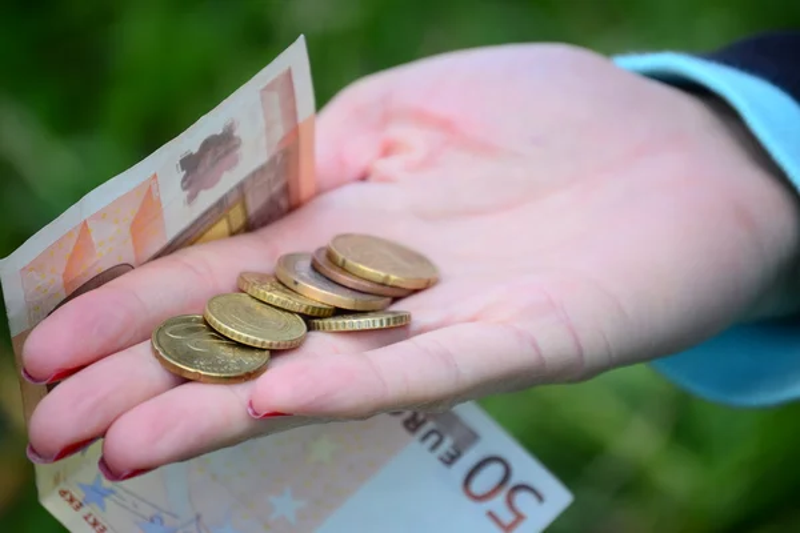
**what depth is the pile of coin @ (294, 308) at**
29.0 centimetres.

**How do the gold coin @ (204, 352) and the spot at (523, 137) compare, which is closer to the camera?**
The gold coin @ (204, 352).

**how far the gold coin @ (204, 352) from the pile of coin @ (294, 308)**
2.6 centimetres.

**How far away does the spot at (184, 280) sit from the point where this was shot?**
29.5 centimetres.

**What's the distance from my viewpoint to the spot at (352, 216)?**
34.0 centimetres.

